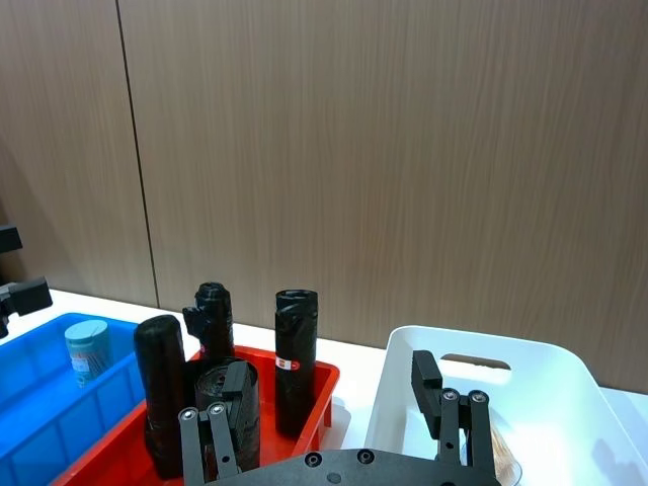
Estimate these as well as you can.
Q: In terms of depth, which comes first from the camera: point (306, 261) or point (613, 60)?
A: Point (613, 60).
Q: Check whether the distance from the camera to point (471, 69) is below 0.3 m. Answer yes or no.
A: No.
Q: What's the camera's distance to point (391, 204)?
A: 0.558 m.
